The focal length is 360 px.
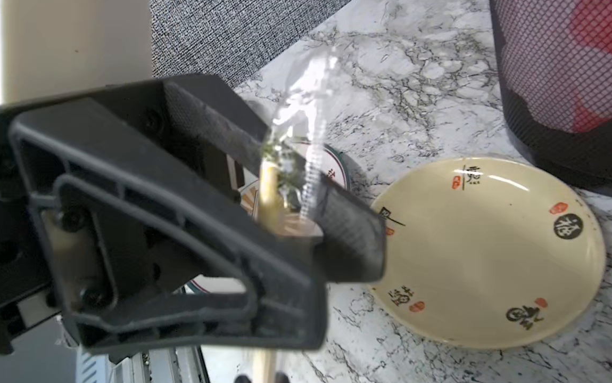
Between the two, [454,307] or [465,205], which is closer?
[454,307]

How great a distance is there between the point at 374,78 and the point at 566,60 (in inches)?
10.89

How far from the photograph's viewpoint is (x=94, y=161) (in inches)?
3.07

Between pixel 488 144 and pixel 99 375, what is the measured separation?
43.8cm

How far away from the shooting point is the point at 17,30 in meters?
0.088

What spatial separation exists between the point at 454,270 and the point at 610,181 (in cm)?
11.6

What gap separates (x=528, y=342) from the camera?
22.6 centimetres

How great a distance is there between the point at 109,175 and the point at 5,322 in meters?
0.066

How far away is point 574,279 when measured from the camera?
24.4 centimetres

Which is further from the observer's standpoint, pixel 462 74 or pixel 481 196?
pixel 462 74

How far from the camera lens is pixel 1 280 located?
0.096m

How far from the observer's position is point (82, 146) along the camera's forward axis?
0.080 meters

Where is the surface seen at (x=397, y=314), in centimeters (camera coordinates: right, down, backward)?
(6.3, 8.1, -26.3)

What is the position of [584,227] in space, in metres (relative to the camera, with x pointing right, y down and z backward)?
(0.180, 0.022, -0.259)

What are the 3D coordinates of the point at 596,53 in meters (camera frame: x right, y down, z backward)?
(0.158, -0.071, -0.219)

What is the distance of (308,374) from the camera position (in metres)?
0.274

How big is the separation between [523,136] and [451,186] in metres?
0.064

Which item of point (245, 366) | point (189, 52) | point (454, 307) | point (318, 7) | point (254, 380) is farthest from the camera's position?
point (318, 7)

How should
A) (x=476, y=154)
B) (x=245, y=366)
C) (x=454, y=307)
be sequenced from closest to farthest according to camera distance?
1. (x=454, y=307)
2. (x=245, y=366)
3. (x=476, y=154)

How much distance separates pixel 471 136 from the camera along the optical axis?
367 mm

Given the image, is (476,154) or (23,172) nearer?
(23,172)

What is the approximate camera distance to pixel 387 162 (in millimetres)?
387

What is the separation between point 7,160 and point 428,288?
0.269 metres
